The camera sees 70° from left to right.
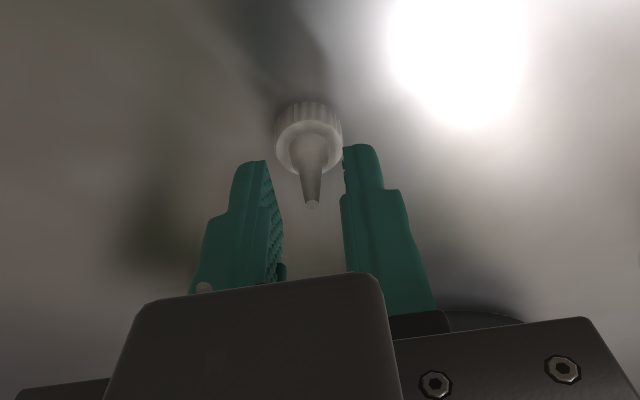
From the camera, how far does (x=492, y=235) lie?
0.760ft

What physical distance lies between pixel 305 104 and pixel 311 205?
44 millimetres

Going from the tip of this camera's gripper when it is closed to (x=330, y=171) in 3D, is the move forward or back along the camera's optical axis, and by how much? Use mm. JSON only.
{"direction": "forward", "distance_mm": 40}

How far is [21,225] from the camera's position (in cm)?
21.1

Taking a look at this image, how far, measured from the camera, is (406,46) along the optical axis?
0.161 meters

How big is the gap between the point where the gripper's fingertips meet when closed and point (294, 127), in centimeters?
2.4

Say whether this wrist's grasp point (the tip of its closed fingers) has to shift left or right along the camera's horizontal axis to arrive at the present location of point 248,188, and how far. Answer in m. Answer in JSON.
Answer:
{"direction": "left", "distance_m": 0.018}

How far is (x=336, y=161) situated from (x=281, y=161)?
0.070 ft

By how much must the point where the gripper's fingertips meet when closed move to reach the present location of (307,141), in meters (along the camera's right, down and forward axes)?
(-0.001, -0.017, 0.006)

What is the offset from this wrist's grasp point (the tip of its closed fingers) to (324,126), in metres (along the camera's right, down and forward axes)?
(0.005, -0.022, 0.007)

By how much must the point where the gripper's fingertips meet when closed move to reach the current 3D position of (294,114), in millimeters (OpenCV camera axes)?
(-6, -27, 10)

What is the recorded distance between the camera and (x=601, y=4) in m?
0.154

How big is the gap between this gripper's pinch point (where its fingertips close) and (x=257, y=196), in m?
0.030

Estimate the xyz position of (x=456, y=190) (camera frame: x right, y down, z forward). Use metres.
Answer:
(0.063, -0.004, 0.209)

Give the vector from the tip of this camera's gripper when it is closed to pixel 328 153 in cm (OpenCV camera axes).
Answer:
(0.6, -1.3, 1.1)

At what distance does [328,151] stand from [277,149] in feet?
0.063

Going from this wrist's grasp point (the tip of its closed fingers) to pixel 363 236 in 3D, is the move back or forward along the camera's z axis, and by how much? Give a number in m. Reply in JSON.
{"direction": "back", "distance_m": 0.048}

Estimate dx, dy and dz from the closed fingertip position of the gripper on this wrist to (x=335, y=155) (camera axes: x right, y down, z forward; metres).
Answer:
(0.009, -0.013, 0.016)

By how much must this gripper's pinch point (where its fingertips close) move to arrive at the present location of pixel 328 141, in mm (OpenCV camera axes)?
(6, -17, 12)

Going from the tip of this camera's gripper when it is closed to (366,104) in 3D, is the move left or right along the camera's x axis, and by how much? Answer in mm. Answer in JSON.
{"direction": "right", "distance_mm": 21}
